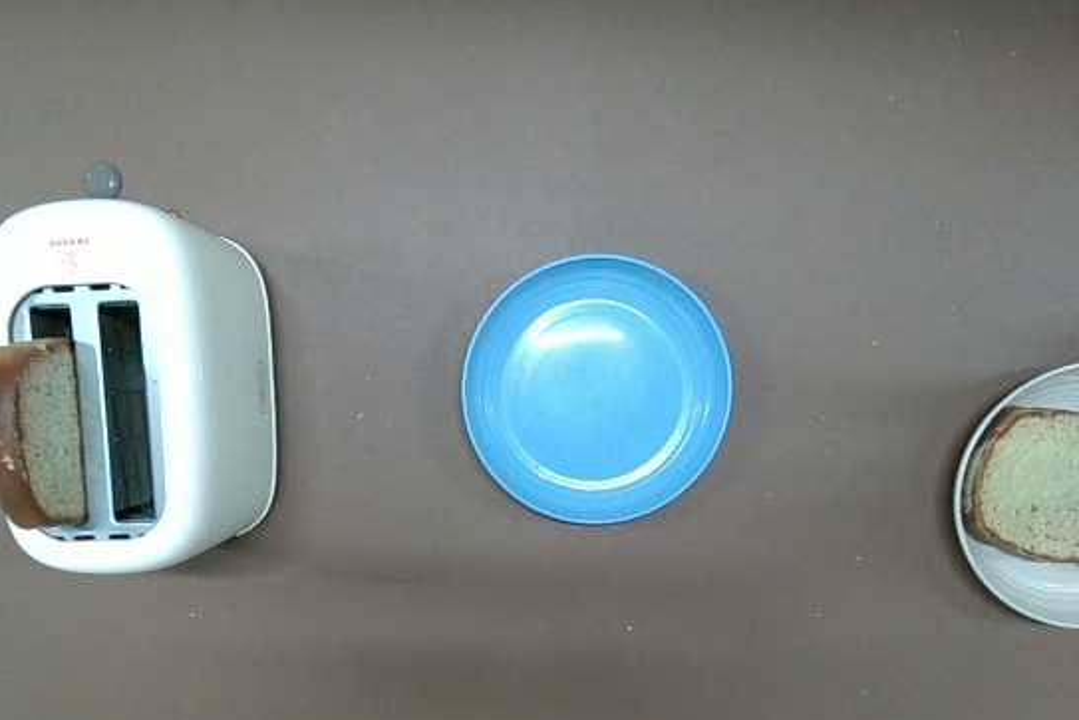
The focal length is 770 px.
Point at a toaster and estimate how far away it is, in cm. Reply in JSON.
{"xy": [157, 301], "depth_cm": 44.1}
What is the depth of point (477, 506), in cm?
60.3
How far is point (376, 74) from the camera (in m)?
0.57
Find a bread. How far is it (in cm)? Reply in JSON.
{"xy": [30, 410], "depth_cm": 40.4}
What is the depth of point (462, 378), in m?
0.59
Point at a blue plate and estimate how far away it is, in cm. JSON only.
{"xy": [595, 380], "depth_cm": 58.0}
